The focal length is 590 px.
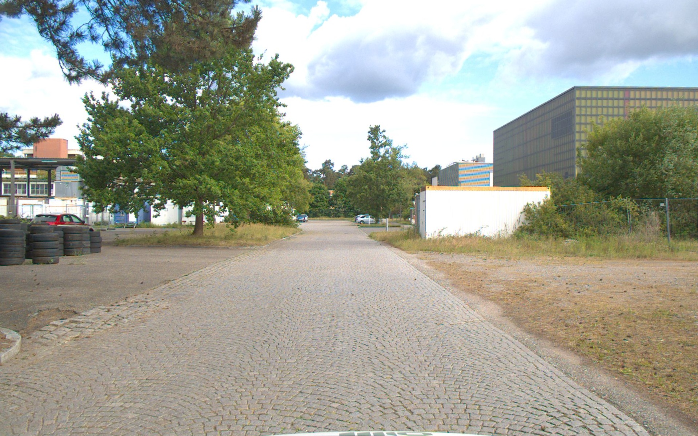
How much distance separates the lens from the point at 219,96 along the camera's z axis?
31078 millimetres

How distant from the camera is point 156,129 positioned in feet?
91.9

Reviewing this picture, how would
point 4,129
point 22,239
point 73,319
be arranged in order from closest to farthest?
1. point 73,319
2. point 4,129
3. point 22,239

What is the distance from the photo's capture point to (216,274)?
15.6 metres

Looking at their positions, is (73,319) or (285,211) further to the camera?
(285,211)

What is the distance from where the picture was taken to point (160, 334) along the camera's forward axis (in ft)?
25.3

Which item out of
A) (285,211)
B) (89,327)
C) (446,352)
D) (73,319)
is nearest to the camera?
(446,352)

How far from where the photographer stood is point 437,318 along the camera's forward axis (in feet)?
28.8

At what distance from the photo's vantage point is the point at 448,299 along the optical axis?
34.9 feet

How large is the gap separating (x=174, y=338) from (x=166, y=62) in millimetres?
4492

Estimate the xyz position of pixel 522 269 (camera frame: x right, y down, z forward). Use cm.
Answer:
(462, 146, 1621)

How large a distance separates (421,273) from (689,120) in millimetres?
19930

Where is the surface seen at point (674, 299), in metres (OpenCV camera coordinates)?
(5.69, 1.43, 10.43)

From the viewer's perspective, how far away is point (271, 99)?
28.8 m

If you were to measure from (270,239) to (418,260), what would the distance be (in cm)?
1515

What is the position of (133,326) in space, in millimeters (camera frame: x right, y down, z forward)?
(-3095, 1494, 8234)

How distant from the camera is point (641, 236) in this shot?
24.9 meters

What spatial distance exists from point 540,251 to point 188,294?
52.8 ft

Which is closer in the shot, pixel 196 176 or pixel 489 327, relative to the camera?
pixel 489 327

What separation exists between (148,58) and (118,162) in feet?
73.0

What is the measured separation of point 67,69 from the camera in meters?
8.51

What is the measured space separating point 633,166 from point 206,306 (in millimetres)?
24405

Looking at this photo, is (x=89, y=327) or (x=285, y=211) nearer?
(x=89, y=327)
